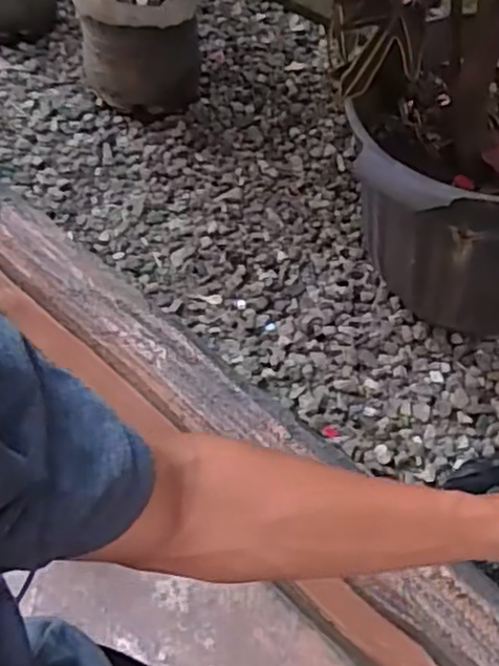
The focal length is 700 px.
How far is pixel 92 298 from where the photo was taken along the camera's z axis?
3.511 ft

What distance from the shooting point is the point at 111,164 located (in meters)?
1.452

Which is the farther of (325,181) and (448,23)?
(325,181)

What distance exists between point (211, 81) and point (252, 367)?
80.8 centimetres

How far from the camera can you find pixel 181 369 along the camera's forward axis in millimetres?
994

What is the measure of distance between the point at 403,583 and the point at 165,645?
47.1 centimetres

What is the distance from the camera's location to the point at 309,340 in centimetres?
117.1

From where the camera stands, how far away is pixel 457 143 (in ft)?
3.457

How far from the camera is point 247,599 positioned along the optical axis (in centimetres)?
115.9

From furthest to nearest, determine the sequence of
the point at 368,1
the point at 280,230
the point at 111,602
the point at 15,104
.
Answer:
the point at 15,104
the point at 280,230
the point at 111,602
the point at 368,1

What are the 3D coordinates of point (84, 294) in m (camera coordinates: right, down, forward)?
(-0.244, -0.059, 1.077)

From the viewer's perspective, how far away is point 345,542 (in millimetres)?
463

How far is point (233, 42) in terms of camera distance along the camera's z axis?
1701mm

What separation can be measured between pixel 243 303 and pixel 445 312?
35.6cm

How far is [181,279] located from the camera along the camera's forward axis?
1.267 m

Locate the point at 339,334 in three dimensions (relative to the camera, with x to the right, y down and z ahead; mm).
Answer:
(153, 1, 1174)

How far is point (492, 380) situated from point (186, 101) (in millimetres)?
858

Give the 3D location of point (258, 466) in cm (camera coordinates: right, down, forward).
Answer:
(0.7, 8.5, 45.4)

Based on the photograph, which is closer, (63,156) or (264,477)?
(264,477)

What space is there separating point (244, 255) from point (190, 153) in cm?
29.2

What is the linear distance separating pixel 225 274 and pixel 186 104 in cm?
44.5

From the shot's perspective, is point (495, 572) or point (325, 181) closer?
point (495, 572)

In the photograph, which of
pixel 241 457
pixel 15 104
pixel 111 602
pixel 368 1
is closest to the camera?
pixel 241 457
